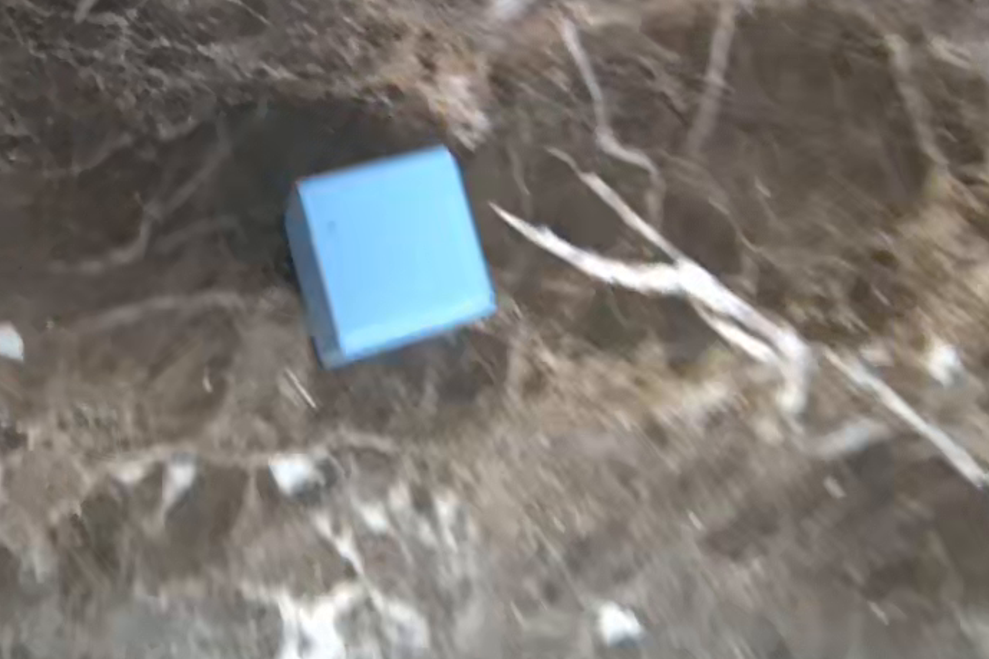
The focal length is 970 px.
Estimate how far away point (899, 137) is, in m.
0.240
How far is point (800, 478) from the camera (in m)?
0.218
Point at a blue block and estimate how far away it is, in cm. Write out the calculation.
Pixel: (379, 221)
Endpoints: (362, 166), (411, 342)
Span in pixels = √((411 − 362)² + (342 − 166)²) = 183 px
Actual span ≈ 3.2 cm
Distance from the camera = focal length × actual span ÷ span in pixels = 970 × 3.2 ÷ 183 = 17.0 cm
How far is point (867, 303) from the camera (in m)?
0.229
